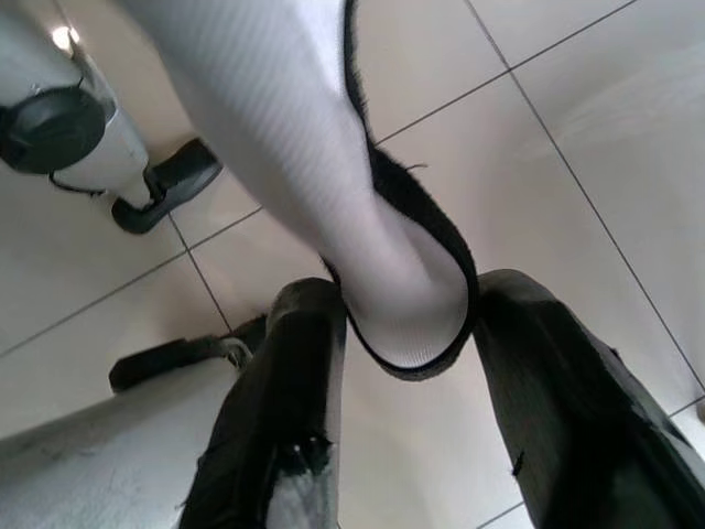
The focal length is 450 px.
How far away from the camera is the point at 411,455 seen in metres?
0.602

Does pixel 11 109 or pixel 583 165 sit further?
pixel 583 165

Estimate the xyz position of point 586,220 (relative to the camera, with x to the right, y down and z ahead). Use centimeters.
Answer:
(33.9, -5.5, 63.4)

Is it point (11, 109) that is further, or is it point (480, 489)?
point (480, 489)

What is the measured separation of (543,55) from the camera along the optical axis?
649 mm

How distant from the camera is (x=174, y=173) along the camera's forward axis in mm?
623

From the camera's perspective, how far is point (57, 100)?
1.090ft

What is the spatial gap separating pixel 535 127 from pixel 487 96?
0.275 ft

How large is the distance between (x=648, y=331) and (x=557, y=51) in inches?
16.75

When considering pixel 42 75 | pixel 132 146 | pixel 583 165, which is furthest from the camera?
pixel 583 165

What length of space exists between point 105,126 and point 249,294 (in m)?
0.315

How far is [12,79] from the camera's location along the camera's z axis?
1.005ft

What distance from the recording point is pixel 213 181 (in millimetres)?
648

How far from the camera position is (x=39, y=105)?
0.326m

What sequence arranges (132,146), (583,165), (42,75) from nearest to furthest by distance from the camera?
(42,75), (132,146), (583,165)

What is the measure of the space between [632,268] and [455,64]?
0.389 metres

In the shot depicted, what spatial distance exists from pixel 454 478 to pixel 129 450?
0.536 m

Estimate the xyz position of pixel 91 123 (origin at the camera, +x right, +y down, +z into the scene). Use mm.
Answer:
(-211, -110, 358)

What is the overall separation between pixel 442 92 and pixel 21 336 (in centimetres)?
73.9

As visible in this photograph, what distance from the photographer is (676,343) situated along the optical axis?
0.615m

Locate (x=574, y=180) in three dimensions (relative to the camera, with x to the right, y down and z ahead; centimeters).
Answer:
(32.5, -11.5, 64.0)

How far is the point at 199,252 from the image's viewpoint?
643 millimetres

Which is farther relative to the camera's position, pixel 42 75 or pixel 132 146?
pixel 132 146
